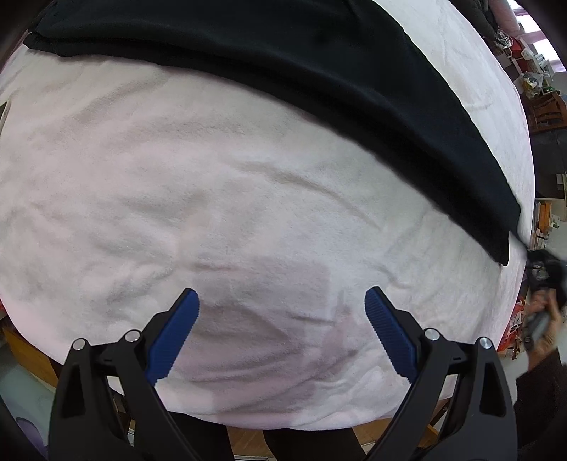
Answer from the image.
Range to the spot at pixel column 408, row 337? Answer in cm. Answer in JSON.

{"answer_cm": 6.7}

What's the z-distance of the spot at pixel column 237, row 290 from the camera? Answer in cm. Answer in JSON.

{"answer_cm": 14.0}

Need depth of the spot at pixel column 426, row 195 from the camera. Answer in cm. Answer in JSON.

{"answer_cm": 20.3}

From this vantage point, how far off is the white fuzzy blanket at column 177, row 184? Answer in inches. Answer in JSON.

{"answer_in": 5.5}

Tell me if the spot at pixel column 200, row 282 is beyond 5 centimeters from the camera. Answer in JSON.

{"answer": true}

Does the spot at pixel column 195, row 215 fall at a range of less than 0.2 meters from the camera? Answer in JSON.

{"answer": true}

